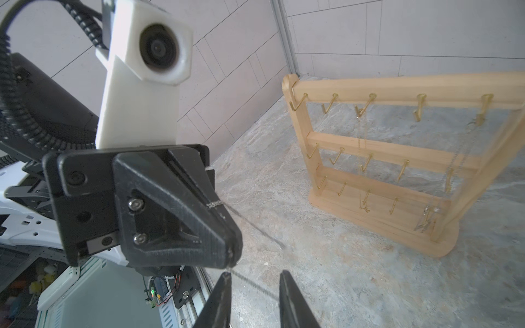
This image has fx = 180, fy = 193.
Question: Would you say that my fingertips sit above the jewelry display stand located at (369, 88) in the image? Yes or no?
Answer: No.

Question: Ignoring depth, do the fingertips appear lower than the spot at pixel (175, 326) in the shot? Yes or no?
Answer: No.

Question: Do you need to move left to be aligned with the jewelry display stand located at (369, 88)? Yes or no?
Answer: No.

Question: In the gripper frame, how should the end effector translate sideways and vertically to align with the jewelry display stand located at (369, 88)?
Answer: Right: 121 mm / up: 76 mm.

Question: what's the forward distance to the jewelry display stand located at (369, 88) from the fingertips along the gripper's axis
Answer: 150 mm.

